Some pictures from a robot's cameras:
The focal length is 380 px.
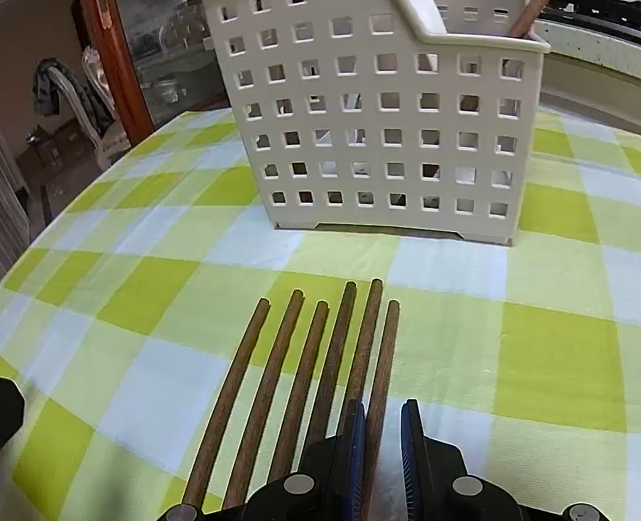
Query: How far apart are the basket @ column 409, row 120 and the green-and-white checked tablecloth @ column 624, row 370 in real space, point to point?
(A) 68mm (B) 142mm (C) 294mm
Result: B
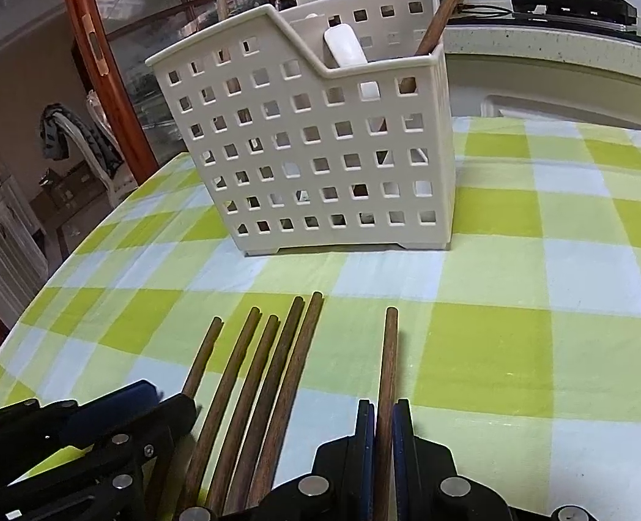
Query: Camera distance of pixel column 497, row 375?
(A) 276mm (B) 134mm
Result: B
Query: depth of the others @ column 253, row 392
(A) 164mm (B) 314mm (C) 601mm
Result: A
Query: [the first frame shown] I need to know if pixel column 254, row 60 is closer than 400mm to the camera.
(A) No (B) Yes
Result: B
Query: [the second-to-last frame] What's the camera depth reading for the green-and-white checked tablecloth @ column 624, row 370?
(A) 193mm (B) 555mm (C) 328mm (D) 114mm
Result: D
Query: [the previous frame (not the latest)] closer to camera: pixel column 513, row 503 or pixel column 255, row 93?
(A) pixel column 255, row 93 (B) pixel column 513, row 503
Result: B
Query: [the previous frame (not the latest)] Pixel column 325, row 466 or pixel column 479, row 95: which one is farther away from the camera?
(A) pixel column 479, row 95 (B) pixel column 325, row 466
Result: A
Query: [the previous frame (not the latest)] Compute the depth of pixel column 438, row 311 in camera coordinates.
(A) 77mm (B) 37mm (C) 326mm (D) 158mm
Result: D
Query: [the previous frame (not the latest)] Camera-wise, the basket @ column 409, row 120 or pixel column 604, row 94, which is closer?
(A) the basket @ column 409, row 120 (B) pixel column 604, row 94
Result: A
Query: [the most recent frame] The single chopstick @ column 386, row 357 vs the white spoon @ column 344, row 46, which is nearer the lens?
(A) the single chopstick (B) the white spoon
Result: A
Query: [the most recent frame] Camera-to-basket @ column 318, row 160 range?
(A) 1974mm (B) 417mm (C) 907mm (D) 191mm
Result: D
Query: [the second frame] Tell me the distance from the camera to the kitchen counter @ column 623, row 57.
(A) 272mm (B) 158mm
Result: A
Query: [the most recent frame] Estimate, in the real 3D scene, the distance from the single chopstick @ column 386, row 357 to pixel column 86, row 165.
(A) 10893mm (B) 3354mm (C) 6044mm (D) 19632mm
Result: C
